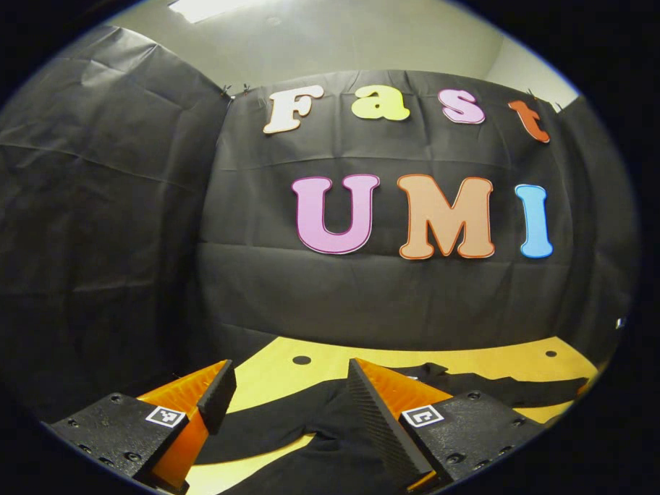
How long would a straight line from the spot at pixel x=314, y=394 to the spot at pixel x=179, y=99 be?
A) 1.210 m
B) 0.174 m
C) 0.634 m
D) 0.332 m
A
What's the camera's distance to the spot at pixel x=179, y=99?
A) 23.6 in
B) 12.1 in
A
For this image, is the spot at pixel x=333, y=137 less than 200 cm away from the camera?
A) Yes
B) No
A
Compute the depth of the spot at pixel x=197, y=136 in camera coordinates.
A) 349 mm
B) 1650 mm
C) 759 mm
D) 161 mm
C
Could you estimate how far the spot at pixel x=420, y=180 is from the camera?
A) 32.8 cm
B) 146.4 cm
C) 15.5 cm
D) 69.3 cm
D
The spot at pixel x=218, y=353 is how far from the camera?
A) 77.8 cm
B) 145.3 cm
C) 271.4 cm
A
